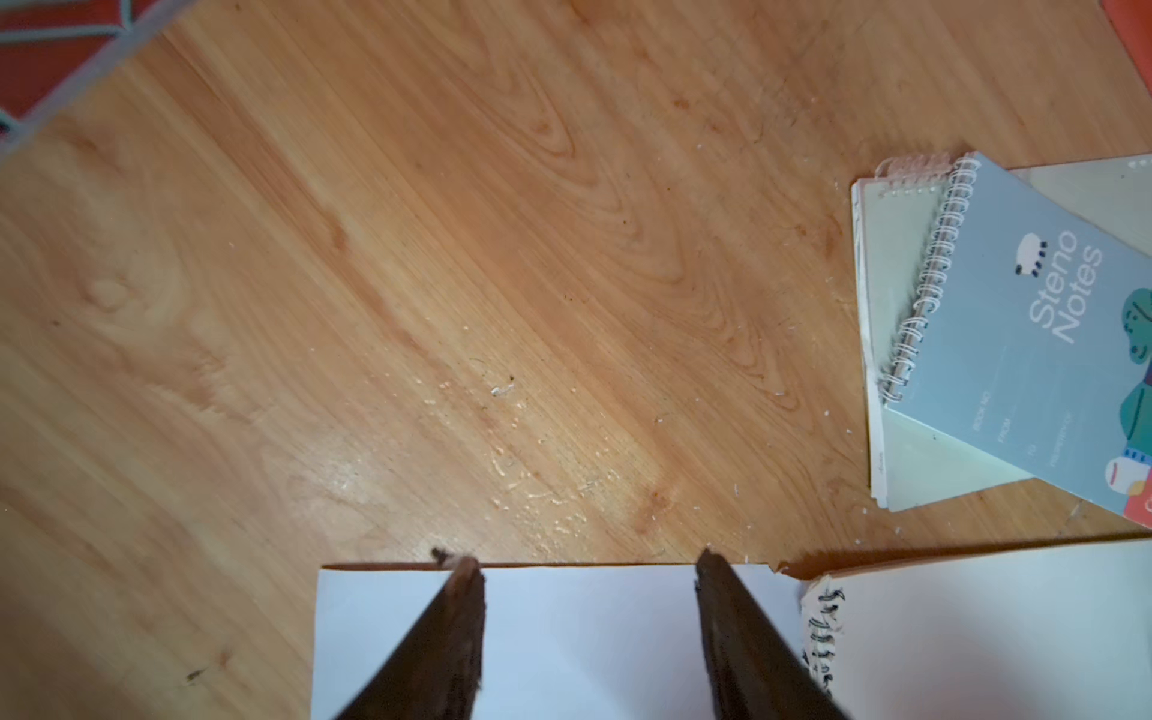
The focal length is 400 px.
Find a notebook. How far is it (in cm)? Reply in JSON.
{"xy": [926, 468], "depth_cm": 24.9}
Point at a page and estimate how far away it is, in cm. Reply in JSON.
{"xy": [594, 646], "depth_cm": 22.2}
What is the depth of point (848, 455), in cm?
24.4
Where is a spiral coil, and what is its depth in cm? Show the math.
Pixel: (957, 193)
Edges: (890, 402), (972, 155)
Apparent span = sqrt((972 - 890)^2 + (402 - 155)^2) = 260 px
Physical span ≈ 14.9 cm
Depth = focal length * physical span / apparent span = 400 * 14.9 / 260 = 22.9 cm
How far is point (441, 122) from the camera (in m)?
0.203
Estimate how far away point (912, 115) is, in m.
0.246
